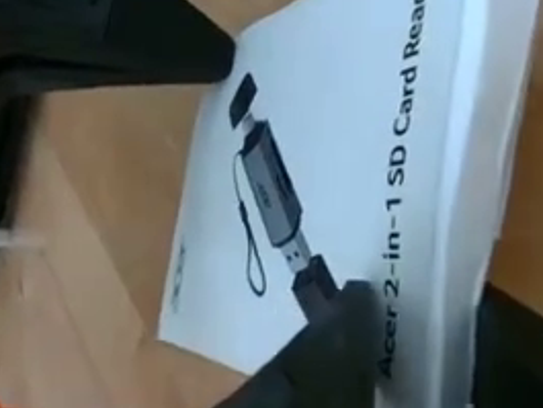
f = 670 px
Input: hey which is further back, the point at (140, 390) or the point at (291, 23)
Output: point at (140, 390)
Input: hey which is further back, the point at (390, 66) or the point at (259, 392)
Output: point at (390, 66)
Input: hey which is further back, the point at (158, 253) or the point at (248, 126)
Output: point at (158, 253)
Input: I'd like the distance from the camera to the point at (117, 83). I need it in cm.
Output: 19.4
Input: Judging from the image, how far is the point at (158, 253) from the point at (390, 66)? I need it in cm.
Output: 14.4
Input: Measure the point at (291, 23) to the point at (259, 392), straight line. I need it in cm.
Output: 10.5
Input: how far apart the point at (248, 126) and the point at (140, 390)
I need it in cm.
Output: 12.4
